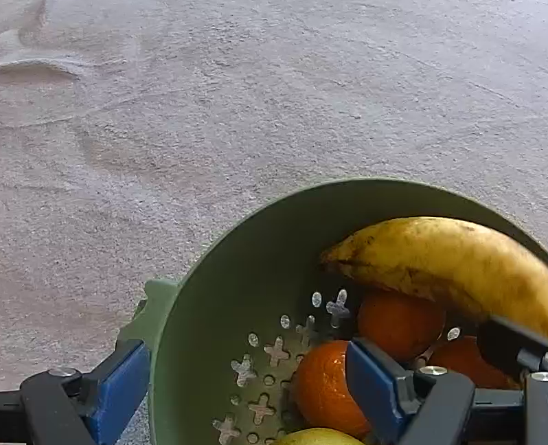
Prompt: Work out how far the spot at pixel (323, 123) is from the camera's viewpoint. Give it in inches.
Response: It's roughly 13.9 inches from the lens.

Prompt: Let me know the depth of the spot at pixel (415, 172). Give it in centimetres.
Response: The spot at pixel (415, 172) sits about 33.3 centimetres away.

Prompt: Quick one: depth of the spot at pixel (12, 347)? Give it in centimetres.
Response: Somewhere near 24.6 centimetres.

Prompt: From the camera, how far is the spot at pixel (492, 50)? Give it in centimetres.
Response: Looks like 42.8 centimetres.

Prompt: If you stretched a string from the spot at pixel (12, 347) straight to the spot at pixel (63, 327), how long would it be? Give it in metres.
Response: Just about 0.032 metres.

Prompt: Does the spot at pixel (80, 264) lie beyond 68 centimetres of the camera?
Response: nope

